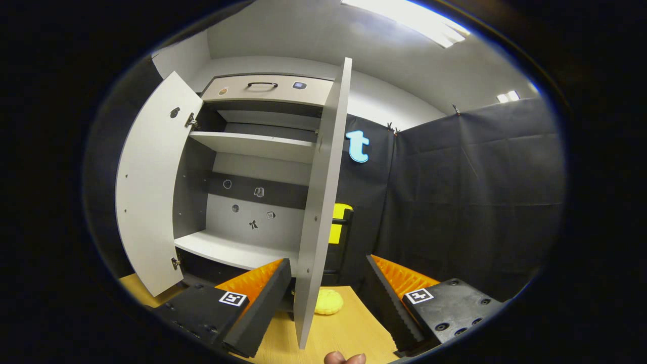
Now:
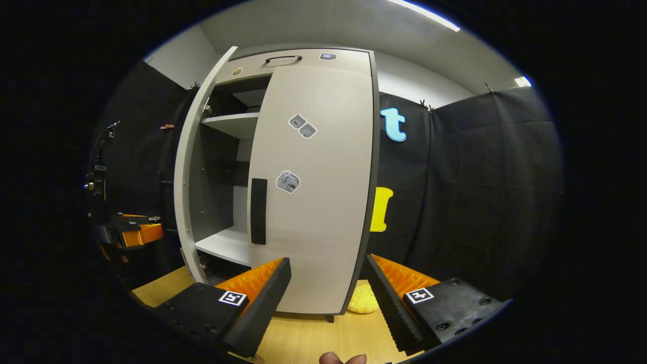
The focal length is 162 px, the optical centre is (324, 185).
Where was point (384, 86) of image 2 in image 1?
[356, 108]
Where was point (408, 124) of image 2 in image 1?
[372, 146]
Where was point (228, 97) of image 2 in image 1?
[212, 113]
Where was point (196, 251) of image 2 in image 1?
[176, 249]
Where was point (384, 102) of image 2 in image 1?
[351, 125]
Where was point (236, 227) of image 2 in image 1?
[209, 230]
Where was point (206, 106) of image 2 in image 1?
[194, 121]
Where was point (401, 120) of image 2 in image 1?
[365, 142]
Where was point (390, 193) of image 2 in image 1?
[349, 209]
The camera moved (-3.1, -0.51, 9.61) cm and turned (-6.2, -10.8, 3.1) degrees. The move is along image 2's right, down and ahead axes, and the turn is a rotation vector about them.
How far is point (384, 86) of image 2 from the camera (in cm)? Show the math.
Match in image 1: (356, 108)
Lens distortion: too large to triangulate
Depth: about 100.1 cm
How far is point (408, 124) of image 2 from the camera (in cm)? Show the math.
Match in image 1: (372, 146)
Lens distortion: too large to triangulate
Depth: about 95.1 cm
